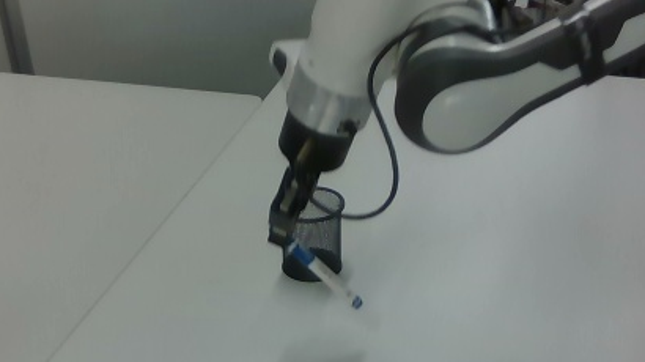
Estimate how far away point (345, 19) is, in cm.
85.5
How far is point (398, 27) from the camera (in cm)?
86.5
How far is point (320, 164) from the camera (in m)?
0.977
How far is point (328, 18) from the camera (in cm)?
86.6
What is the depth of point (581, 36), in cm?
78.3
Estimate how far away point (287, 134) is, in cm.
97.6
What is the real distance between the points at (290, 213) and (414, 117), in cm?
20.0
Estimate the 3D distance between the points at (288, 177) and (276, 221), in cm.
6.1
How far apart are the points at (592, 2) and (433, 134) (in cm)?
16.3
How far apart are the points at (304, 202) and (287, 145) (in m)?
0.076
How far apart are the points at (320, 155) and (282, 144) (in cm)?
4.5
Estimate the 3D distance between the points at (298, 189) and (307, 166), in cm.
2.9
